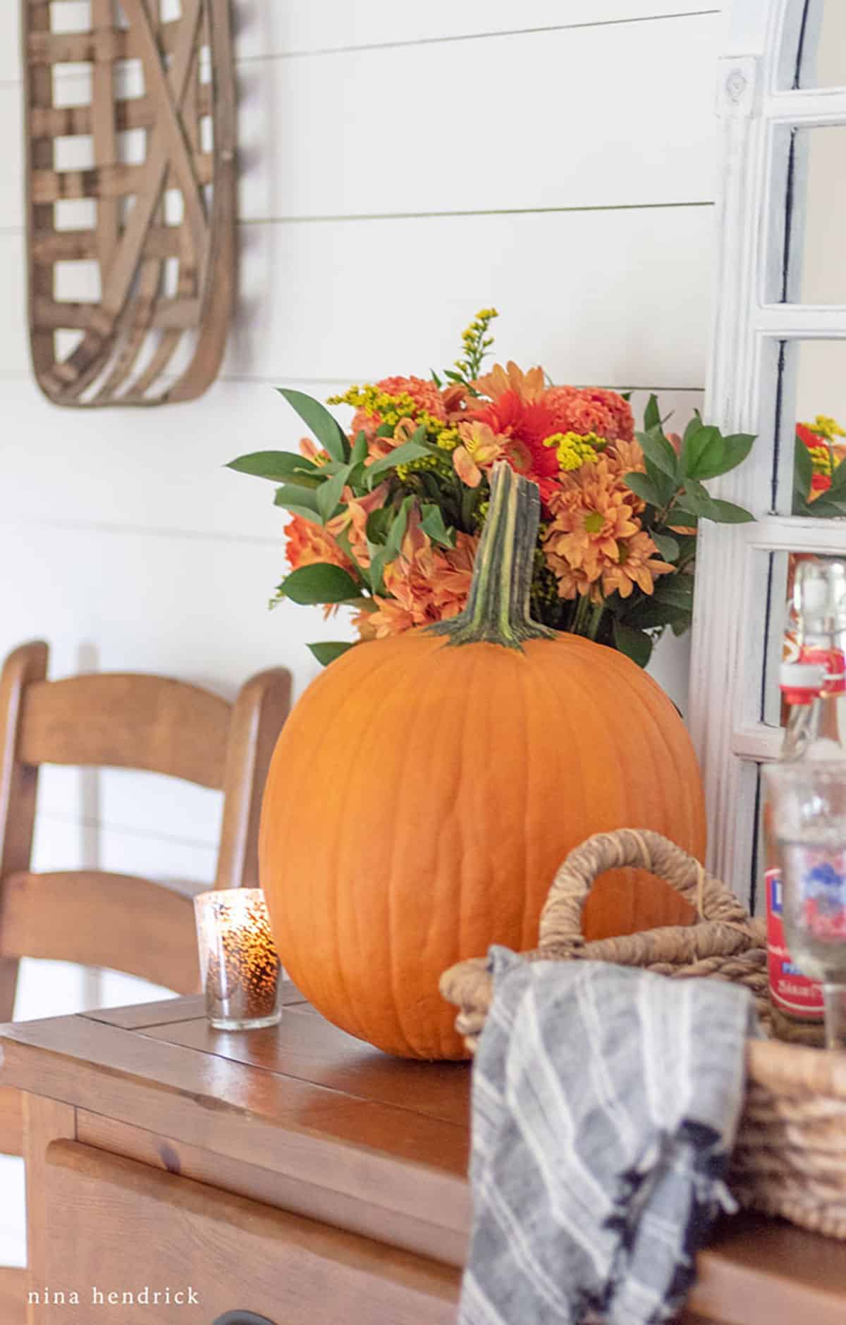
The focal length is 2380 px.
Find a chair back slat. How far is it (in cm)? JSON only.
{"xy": [126, 726], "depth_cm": 206.6}
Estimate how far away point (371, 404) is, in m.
1.501
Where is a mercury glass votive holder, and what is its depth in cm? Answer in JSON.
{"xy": [237, 958], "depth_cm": 150.4}
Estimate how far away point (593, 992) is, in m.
1.210
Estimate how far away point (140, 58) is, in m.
2.024
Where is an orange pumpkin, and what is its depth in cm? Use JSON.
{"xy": [459, 795], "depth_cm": 138.5}
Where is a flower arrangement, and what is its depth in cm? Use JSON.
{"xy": [440, 492], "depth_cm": 150.3}
